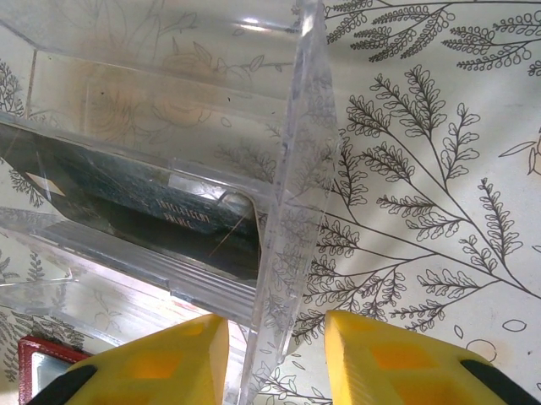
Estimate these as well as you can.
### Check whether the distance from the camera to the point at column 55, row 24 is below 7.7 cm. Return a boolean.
false

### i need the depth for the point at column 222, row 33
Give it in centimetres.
Roughly 11.6 cm.

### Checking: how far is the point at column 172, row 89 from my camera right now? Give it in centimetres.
Close to 12.6 cm.

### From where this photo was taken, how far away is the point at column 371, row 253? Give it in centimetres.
Looks like 11.5 cm.

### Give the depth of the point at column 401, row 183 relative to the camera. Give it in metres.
The camera is 0.108 m from the point at column 401, row 183.

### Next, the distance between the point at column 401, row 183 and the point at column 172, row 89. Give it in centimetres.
It comes to 9.1 cm.

